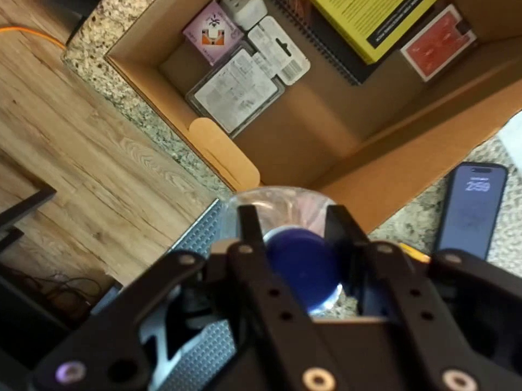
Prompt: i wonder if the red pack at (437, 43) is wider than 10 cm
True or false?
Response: false

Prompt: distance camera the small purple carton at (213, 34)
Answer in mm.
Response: Depth: 548 mm.

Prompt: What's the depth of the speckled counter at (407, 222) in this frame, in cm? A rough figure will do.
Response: 57 cm or so.

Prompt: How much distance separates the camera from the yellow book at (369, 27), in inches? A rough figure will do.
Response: Looks like 22 in.

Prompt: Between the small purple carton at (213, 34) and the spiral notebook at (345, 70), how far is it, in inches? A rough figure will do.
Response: ~8 in

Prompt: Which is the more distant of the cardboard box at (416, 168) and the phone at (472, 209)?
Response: The phone, I'd say.

